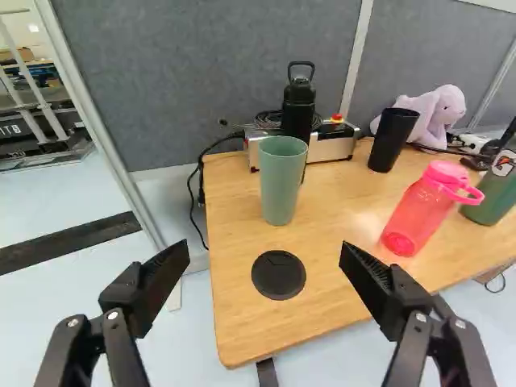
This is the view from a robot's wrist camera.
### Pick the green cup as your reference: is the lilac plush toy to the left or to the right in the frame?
right

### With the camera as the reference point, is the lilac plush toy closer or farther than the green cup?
farther

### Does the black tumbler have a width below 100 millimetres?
Yes.

